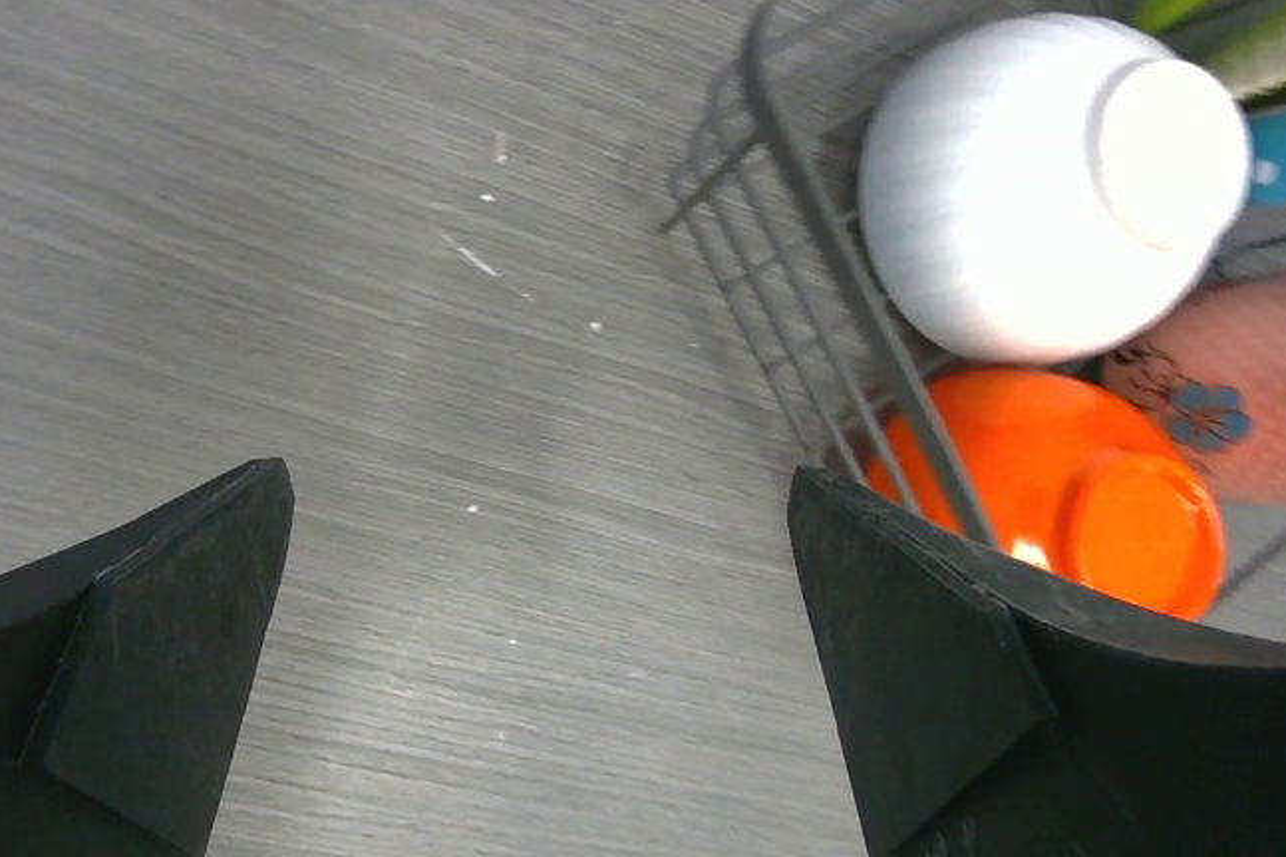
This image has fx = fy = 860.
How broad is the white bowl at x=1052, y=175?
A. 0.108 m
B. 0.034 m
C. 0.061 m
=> A
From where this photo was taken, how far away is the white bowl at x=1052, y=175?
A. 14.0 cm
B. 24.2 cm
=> B
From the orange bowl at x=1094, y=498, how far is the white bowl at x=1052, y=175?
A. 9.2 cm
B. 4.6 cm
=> A
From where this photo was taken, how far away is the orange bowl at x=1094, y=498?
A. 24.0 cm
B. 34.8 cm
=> A
